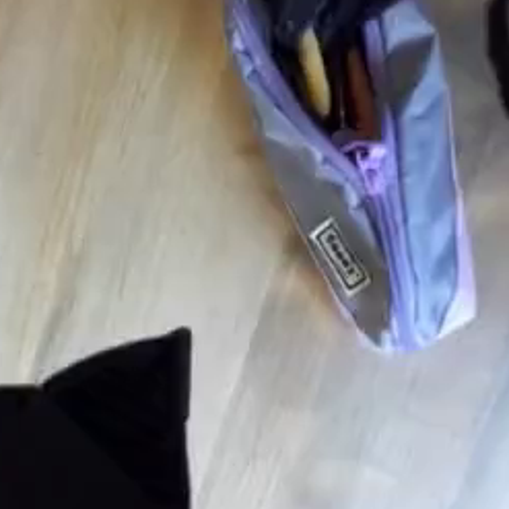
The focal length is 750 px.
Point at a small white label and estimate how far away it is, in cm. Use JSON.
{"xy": [353, 277], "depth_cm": 37.9}
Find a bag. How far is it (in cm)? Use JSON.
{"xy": [371, 192], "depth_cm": 35.3}
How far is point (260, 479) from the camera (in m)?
0.466
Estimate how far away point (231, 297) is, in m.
0.469
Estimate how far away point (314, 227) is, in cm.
39.3
